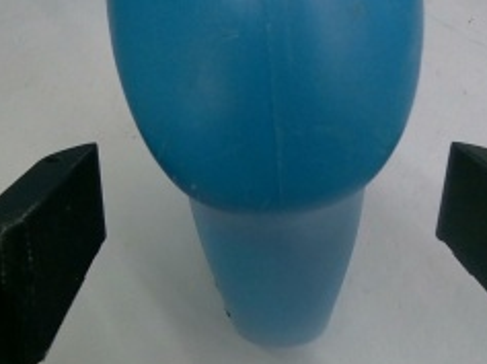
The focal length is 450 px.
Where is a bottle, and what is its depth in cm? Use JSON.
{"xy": [264, 52], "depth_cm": 5.9}
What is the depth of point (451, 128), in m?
0.228
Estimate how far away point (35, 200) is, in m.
0.073
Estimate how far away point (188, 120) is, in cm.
6.3
